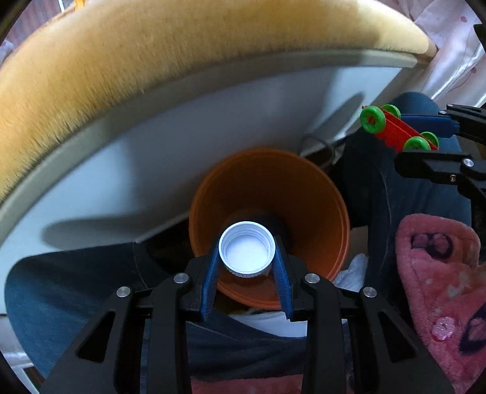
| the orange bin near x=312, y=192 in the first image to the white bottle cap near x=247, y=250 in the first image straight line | 25.6 cm. |
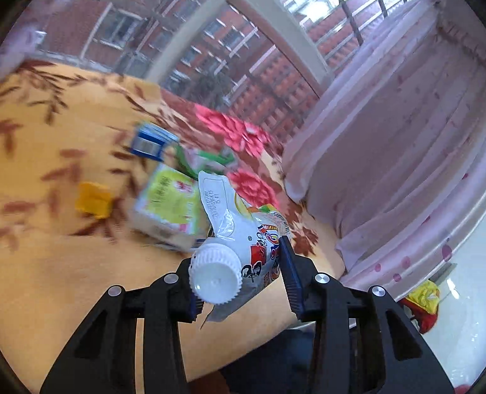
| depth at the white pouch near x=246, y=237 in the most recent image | 8.8 cm. |
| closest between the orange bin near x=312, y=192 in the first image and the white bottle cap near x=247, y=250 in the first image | The white bottle cap. |
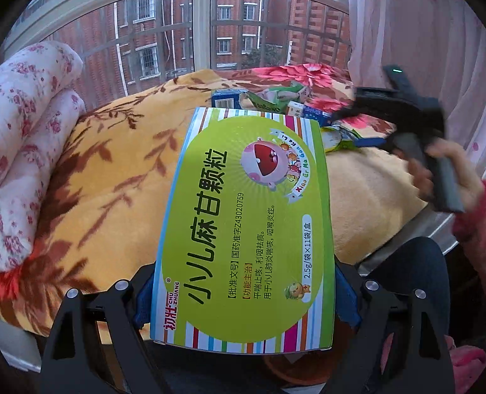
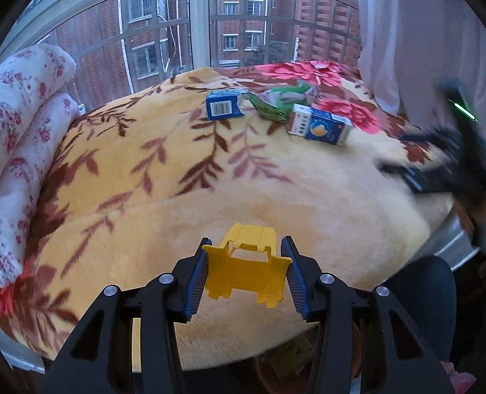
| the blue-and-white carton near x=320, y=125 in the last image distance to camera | 31.0 cm. |
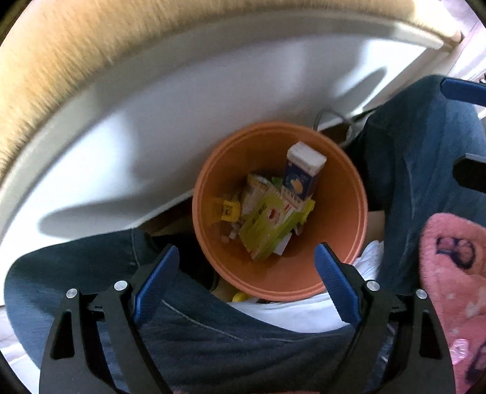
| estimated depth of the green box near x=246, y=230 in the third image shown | 8.7 cm. |
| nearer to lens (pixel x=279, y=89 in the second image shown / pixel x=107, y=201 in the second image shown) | Pixel x=107, y=201 in the second image shown. |
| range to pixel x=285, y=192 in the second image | 72.1 cm. |
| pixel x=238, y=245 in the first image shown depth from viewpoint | 11.0 cm. |
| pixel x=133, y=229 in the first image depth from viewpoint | 32.9 cm. |
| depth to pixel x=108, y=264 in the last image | 14.4 cm. |
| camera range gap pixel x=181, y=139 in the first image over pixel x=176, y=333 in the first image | 14.1 cm. |
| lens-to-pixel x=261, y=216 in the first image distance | 46.0 cm. |
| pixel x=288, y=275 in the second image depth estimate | 8.7 cm. |
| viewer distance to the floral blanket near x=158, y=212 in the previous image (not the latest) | 20.7 cm. |
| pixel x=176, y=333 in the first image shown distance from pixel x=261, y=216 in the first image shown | 41.7 cm. |
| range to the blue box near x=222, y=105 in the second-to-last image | 32.9 cm. |
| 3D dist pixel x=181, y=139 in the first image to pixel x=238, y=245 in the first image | 13.3 cm. |
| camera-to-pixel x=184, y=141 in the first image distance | 19.5 cm. |
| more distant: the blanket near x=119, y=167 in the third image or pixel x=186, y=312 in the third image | The blanket near x=119, y=167 in the third image. |
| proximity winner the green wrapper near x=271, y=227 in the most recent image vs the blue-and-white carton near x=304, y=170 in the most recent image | The blue-and-white carton. |
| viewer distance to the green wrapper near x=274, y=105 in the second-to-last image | 30.0 cm. |
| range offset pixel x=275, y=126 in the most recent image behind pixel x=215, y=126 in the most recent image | 4.3 cm. |
